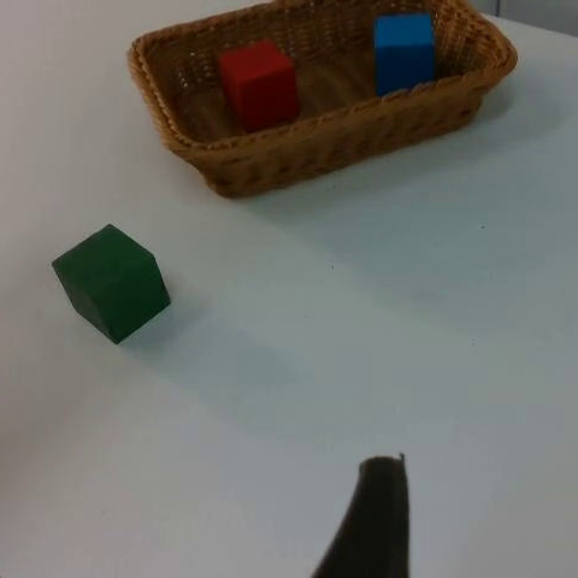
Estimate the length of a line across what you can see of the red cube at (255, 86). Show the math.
True span ≈ 6.4 cm
Edges: (225, 96), (295, 75)
Span in pixels = √((295 - 225)² + (96 - 75)²) = 73 px
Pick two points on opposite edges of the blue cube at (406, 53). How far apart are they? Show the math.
True span ≈ 4.8 cm
Edges: (376, 55), (434, 53)
Span in pixels = √((434 - 376)² + (55 - 53)²) = 58 px
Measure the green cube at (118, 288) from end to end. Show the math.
True span ≈ 6.8 cm
Edges: (85, 239), (142, 324)
Span in pixels = √((142 - 85)² + (324 - 239)²) = 102 px
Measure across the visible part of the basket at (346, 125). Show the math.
True span ≈ 29.2 cm
Edges: (155, 125), (500, 32)
Span in pixels = √((500 - 155)² + (125 - 32)²) = 357 px
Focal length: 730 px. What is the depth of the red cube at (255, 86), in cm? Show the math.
Depth = focal length × true span / span in pixels = 730 × 6.4 / 73 = 64.0 cm
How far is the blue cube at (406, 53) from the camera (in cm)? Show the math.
Depth = focal length × true span / span in pixels = 730 × 4.8 / 58 = 60.4 cm
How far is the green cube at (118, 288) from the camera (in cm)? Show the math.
Depth = focal length × true span / span in pixels = 730 × 6.8 / 102 = 48.7 cm
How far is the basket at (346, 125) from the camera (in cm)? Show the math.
Depth = focal length × true span / span in pixels = 730 × 29.2 / 357 = 59.7 cm
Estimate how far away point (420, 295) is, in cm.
51.6
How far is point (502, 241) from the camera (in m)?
0.547
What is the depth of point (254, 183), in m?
0.579
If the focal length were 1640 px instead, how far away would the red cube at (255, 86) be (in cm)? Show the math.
Depth = focal length × true span / span in pixels = 1640 × 6.4 / 73 = 143.8 cm
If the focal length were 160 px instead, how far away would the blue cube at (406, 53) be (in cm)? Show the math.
Depth = focal length × true span / span in pixels = 160 × 4.8 / 58 = 13.2 cm
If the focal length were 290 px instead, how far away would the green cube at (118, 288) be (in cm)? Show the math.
Depth = focal length × true span / span in pixels = 290 × 6.8 / 102 = 19.3 cm
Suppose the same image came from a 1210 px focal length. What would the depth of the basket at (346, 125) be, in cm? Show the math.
Depth = focal length × true span / span in pixels = 1210 × 29.2 / 357 = 99.0 cm
